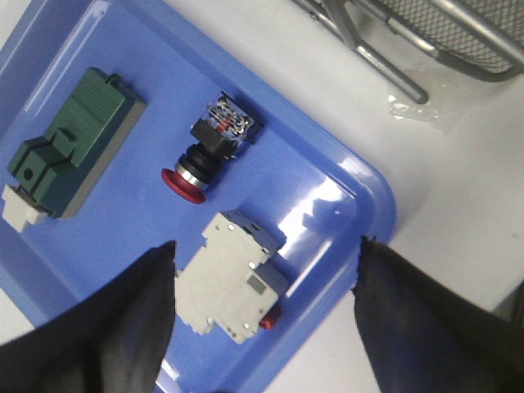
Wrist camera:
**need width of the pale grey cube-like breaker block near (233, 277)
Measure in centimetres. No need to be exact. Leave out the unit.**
6

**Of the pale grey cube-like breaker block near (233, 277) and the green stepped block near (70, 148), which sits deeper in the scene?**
green stepped block

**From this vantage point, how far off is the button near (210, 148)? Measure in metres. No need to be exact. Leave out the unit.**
0.28

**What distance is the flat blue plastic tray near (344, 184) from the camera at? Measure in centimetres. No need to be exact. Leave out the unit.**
28

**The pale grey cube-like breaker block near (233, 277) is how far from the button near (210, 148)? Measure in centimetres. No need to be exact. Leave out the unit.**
9

